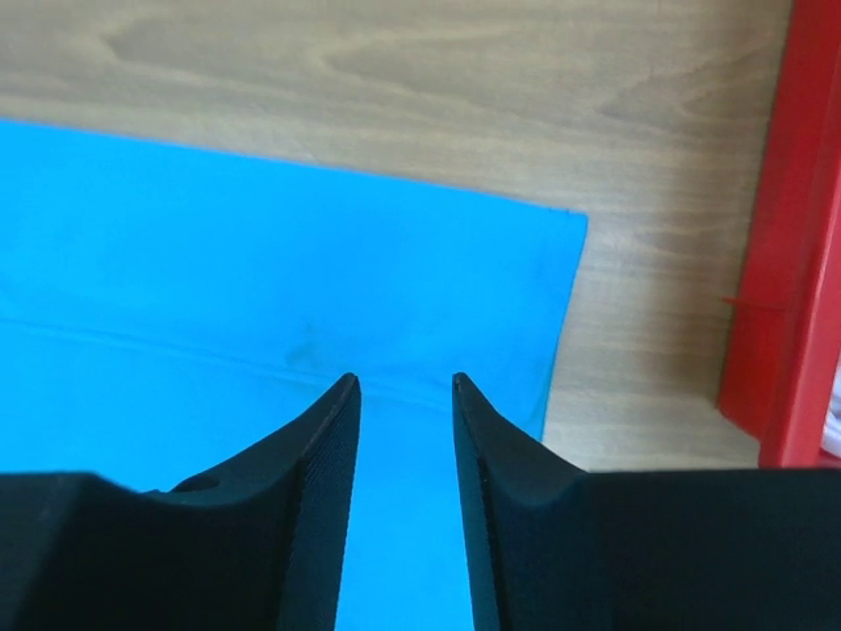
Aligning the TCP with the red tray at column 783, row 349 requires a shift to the right.
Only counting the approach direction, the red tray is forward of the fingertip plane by 28 mm.
